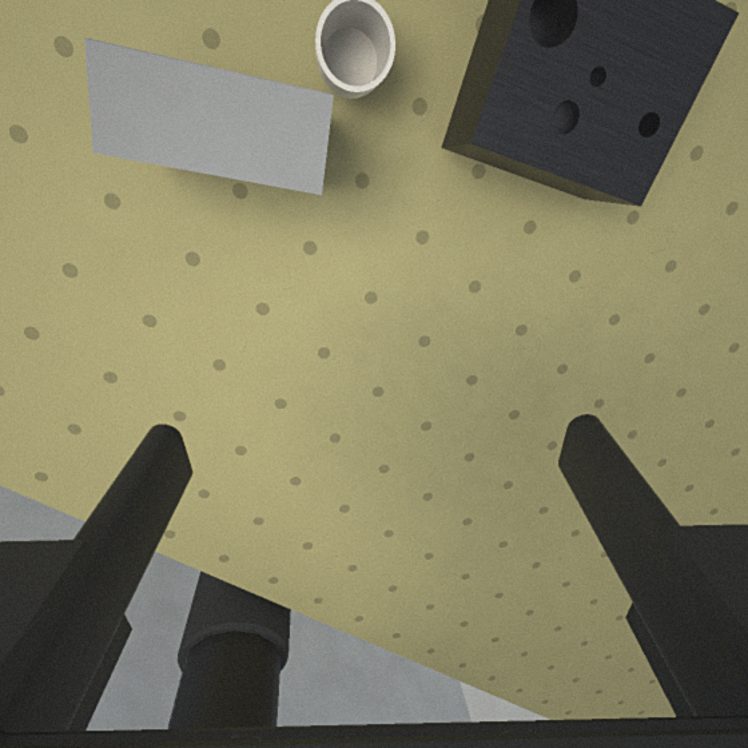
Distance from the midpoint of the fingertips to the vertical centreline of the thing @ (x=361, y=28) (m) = 0.120
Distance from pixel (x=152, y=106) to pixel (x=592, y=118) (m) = 0.178
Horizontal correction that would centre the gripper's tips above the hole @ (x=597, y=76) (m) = 0.153
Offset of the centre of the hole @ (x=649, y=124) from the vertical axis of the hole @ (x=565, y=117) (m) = 0.040
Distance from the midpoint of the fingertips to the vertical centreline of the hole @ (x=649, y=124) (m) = 0.164
